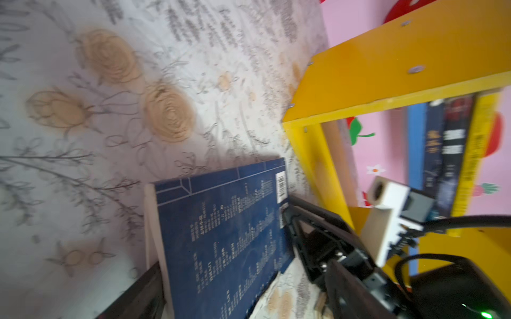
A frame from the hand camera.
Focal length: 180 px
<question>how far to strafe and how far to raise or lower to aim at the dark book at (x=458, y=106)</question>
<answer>right by 18.1 cm, then up by 6.3 cm</answer>
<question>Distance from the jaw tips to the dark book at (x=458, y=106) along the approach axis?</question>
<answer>approximately 9.4 cm</answer>
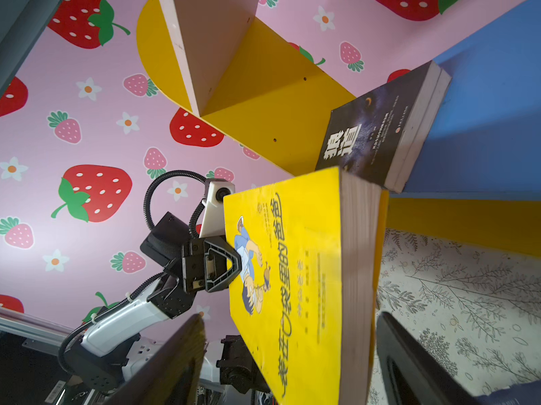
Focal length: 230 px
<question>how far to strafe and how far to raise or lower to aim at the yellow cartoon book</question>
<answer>right by 0.9 cm, then up by 1.9 cm</answer>
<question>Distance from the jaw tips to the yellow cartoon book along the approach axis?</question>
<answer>approximately 4.1 cm</answer>
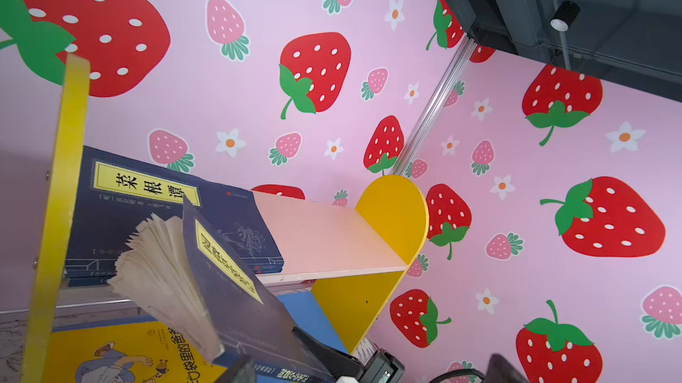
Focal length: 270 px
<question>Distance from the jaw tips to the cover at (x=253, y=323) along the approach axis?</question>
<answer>approximately 7.5 cm</answer>
